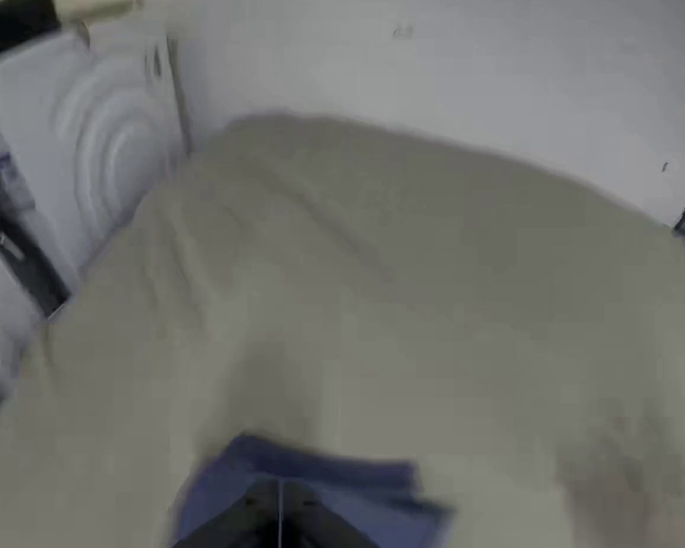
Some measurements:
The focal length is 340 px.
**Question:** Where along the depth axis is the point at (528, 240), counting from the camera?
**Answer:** About 55.0 cm from the camera.

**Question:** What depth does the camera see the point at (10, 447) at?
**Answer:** Maybe 20.1 cm.

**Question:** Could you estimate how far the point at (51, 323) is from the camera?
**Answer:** Depth: 33.9 cm.

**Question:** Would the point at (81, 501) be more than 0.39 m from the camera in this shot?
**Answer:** no

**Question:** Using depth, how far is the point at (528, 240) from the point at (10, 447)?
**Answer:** approx 81.2 cm

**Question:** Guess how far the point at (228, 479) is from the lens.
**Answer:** That's 23.2 cm.

